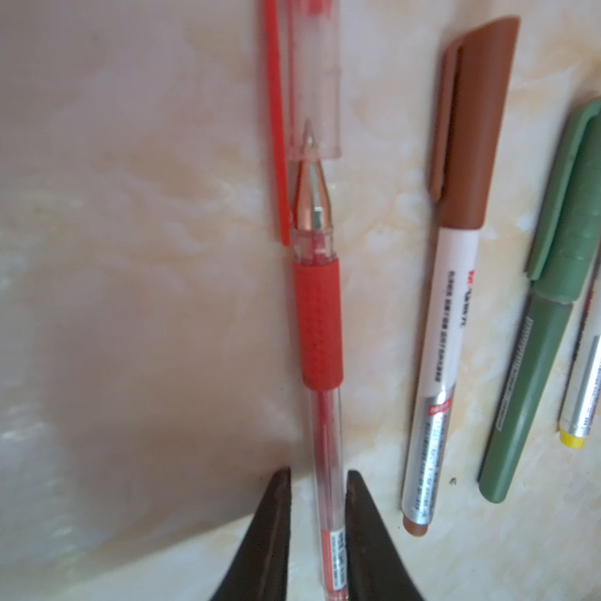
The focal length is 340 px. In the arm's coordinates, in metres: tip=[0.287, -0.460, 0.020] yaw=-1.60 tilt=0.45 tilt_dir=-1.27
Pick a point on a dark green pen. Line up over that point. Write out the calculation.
Dark green pen: pixel (530, 374)
Going straight down, the gripper lands at: (313, 488)
Gap right in the image: about 0.082 m
Gap up in the image: about 0.015 m
Image right, in the arm's axes = (cos(yaw), sin(yaw)) = (cos(-1.60), sin(-1.60)) = (-0.029, -1.000)
Image up, in the arm's axes = (-sin(yaw), cos(yaw)) = (1.000, -0.029)
Move = gap right * image right + gap up * image up = 0.082 * (-0.029, -1.000) + 0.015 * (1.000, -0.029) = (0.013, -0.082) m
Target = tip + move = (0.287, -0.460) + (0.013, -0.082) = (0.300, -0.542) m
Length of the move = sqrt(0.013^2 + (-0.082)^2) = 0.083 m
Lined up already (within 0.02 m)? 0.083 >= 0.02, so no
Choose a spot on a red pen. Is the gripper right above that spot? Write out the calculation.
Red pen: pixel (319, 333)
Going straight down, the gripper lands at: (313, 488)
Gap right in the image: about 0.000 m
Gap up in the image: about 0.046 m
Image right, in the arm's axes = (cos(yaw), sin(yaw)) = (cos(-1.60), sin(-1.60)) = (-0.029, -1.000)
Image up, in the arm's axes = (-sin(yaw), cos(yaw)) = (1.000, -0.029)
Move = gap right * image right + gap up * image up = 0.000 * (-0.029, -1.000) + 0.046 * (1.000, -0.029) = (0.046, -0.001) m
Target = tip + move = (0.287, -0.460) + (0.046, -0.001) = (0.333, -0.461) m
Length of the move = sqrt(0.046^2 + (-0.001)^2) = 0.046 m
Lined up (within 0.02 m)? 0.046 >= 0.02, so no
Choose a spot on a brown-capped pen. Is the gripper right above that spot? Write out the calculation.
Brown-capped pen: pixel (442, 338)
Going straight down, the gripper lands at: (313, 488)
Gap right in the image: about 0.038 m
Gap up in the image: about 0.037 m
Image right, in the arm's axes = (cos(yaw), sin(yaw)) = (cos(-1.60), sin(-1.60)) = (-0.029, -1.000)
Image up, in the arm's axes = (-sin(yaw), cos(yaw)) = (1.000, -0.029)
Move = gap right * image right + gap up * image up = 0.038 * (-0.029, -1.000) + 0.037 * (1.000, -0.029) = (0.036, -0.039) m
Target = tip + move = (0.287, -0.460) + (0.036, -0.039) = (0.323, -0.499) m
Length of the move = sqrt(0.036^2 + (-0.039)^2) = 0.053 m
Lined up (within 0.02 m)? 0.053 >= 0.02, so no
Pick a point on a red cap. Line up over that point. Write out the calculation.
Red cap: pixel (314, 68)
Going straight down, the gripper lands at: (313, 488)
Gap right in the image: about 0.002 m
Gap up in the image: about 0.097 m
Image right, in the arm's axes = (cos(yaw), sin(yaw)) = (cos(-1.60), sin(-1.60)) = (-0.029, -1.000)
Image up, in the arm's axes = (-sin(yaw), cos(yaw)) = (1.000, -0.029)
Move = gap right * image right + gap up * image up = 0.002 * (-0.029, -1.000) + 0.097 * (1.000, -0.029) = (0.097, -0.005) m
Target = tip + move = (0.287, -0.460) + (0.097, -0.005) = (0.384, -0.465) m
Length of the move = sqrt(0.097^2 + (-0.005)^2) = 0.097 m
Lined up already (within 0.02 m)? 0.097 >= 0.02, so no
